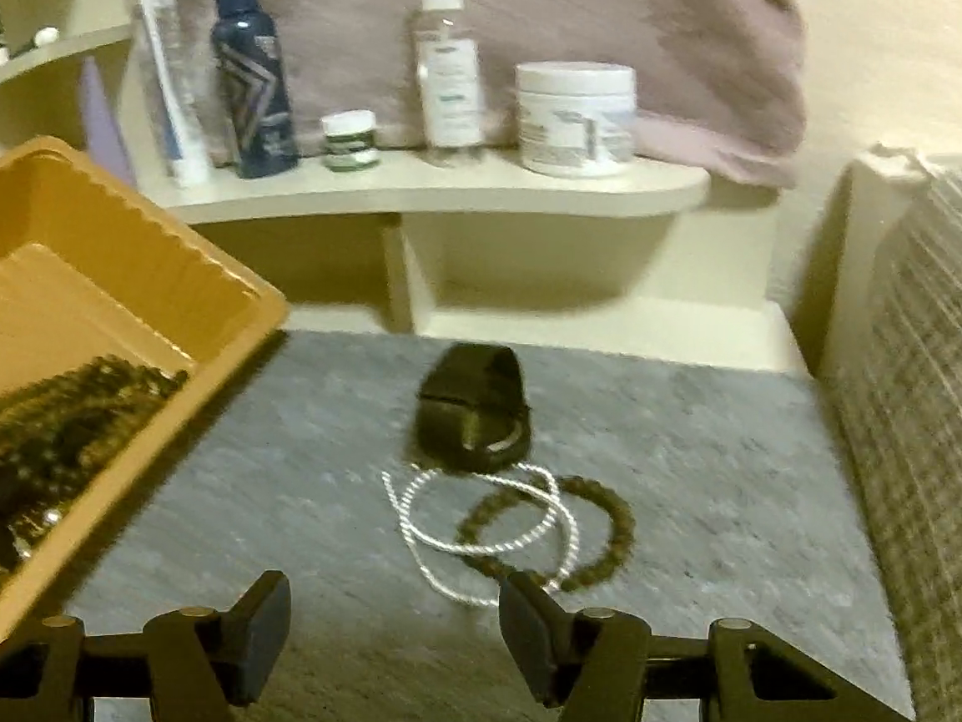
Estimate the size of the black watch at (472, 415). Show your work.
Physical size: about 5.6 cm
Endpoints: (467, 474), (479, 343)
Apparent size = sqrt((479 - 467)^2 + (474 - 343)^2) = 132 px
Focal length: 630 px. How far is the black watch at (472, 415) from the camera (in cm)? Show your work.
Depth = focal length * physical size / apparent size = 630 * 5.6 / 132 = 26.7 cm
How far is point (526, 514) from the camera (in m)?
0.251
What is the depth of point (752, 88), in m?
0.273
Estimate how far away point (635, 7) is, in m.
0.272
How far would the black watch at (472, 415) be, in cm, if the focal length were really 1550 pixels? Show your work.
Depth = focal length * physical size / apparent size = 1550 * 5.6 / 132 = 65.8 cm
